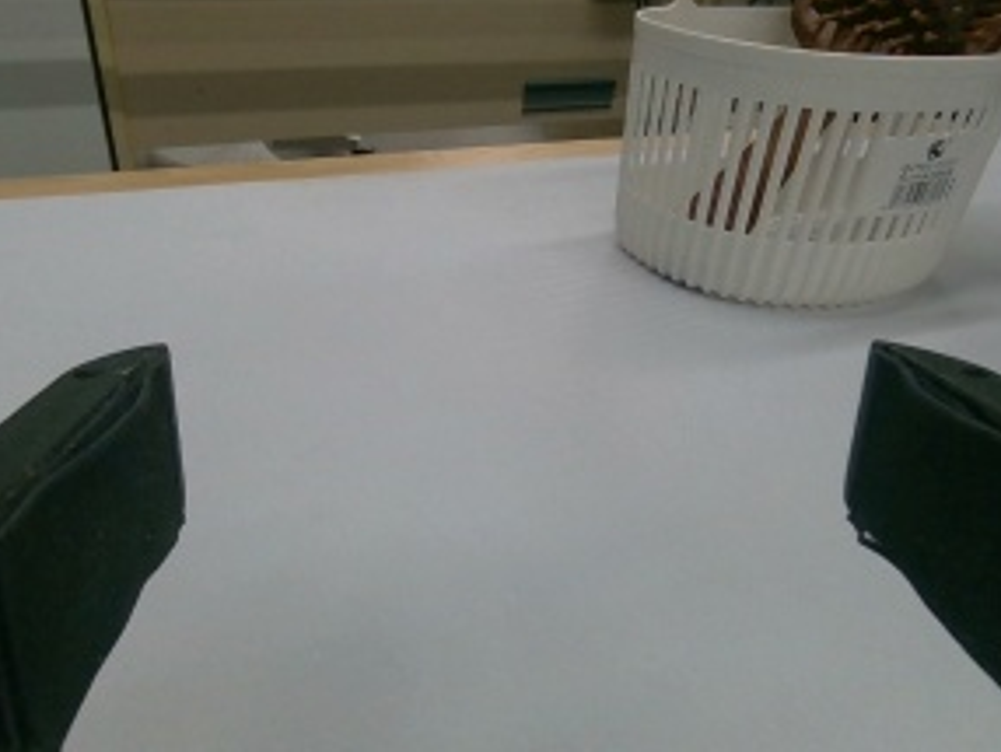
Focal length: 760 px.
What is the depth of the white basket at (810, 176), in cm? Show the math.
True size: about 14.3 cm
Edges: (633, 72), (968, 204)
Size in the image = sqrt((968 - 633)^2 + (204 - 72)^2) = 360 px
Distance = focal length * true size / size in the image = 760 * 14.3 / 360 = 30.2 cm
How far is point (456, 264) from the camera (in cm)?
33.8
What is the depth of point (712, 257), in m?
0.308
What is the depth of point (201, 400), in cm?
24.6
